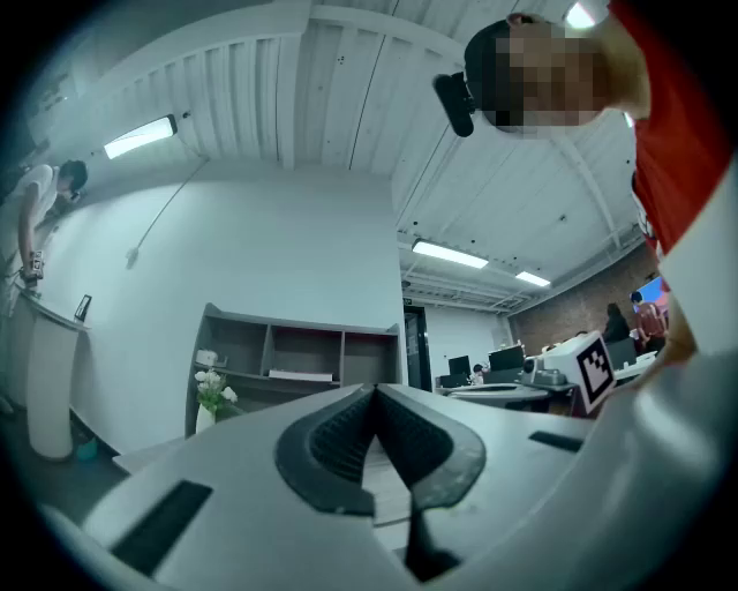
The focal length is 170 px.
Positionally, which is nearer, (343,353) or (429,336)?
(343,353)

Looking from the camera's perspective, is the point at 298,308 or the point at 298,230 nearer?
the point at 298,308

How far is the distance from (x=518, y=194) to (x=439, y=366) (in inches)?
135.90

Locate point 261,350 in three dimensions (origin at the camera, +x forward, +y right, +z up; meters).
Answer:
(0.698, -0.497, -0.252)

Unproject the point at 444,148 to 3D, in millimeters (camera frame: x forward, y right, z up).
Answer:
(1270, 695, 1379)

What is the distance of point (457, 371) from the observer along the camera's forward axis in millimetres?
2930

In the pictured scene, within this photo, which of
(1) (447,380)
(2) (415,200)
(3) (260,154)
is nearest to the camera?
(3) (260,154)

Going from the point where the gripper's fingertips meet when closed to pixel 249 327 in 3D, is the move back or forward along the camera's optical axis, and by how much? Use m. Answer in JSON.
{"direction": "forward", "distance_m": 0.561}

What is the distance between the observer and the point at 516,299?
3863 millimetres

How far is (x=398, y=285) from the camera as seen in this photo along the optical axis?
1057mm

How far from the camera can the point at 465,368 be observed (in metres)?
2.768

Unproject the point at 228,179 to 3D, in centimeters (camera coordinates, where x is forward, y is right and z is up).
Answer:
(110.2, -123.8, 101.5)

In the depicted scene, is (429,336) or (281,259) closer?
(281,259)

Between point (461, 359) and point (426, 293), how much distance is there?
1.625m

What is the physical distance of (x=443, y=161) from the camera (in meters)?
1.387

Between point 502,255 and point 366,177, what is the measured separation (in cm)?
259.9

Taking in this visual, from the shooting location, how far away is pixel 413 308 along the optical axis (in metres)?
4.032

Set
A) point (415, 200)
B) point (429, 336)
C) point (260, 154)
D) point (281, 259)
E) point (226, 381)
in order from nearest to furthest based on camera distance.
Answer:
1. point (226, 381)
2. point (281, 259)
3. point (260, 154)
4. point (415, 200)
5. point (429, 336)

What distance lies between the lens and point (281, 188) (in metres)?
1.187

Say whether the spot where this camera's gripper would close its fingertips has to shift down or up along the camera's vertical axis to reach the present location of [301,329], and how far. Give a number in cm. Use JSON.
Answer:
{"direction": "down", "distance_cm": 9.2}

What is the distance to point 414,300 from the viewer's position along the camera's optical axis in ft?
12.764

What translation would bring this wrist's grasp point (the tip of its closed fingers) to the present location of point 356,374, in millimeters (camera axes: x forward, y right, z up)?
(664, -71, -321)

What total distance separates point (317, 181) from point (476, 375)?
3.605 m

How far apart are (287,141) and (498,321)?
6.061 meters

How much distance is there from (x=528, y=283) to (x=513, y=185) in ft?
9.368

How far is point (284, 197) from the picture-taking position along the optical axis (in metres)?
1.152

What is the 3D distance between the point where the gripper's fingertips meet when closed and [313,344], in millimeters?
746
